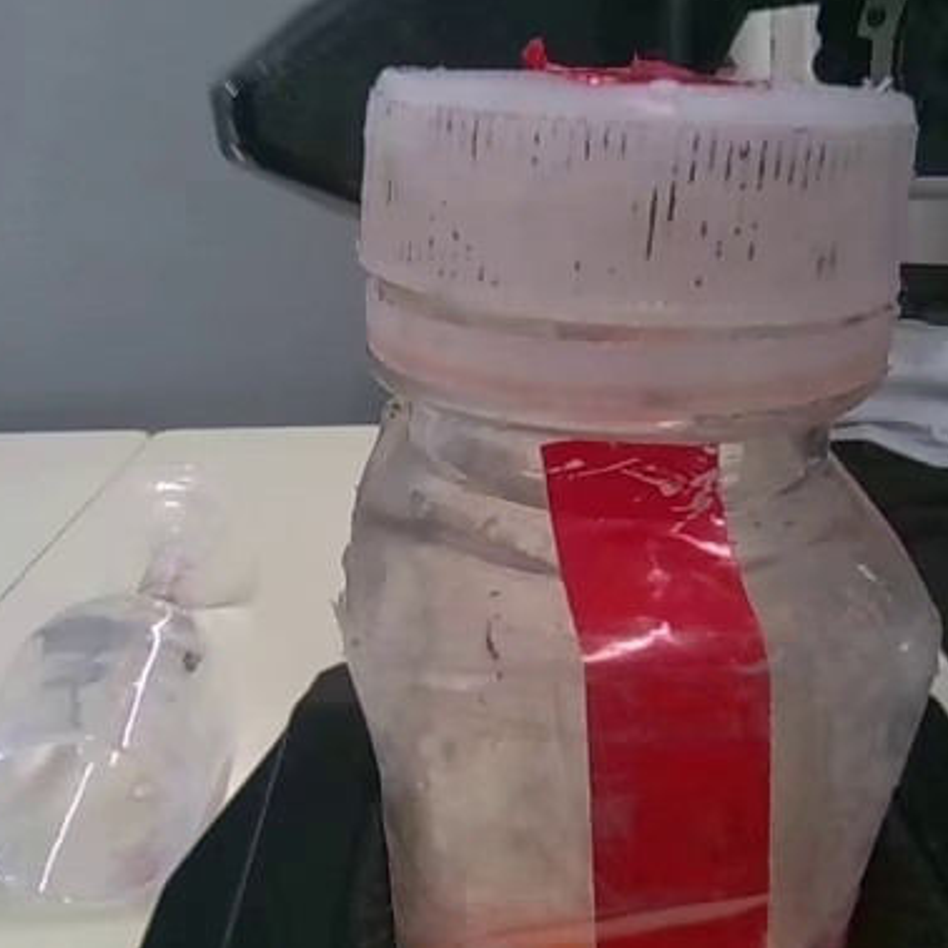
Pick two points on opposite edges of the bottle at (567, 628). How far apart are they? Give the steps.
Real size: about 4.0 cm
Edges: (342, 628), (936, 628)
Size in the image = 936 - 342 = 594 px
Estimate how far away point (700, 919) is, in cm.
6.4
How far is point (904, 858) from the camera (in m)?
0.064
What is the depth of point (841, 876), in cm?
6.6
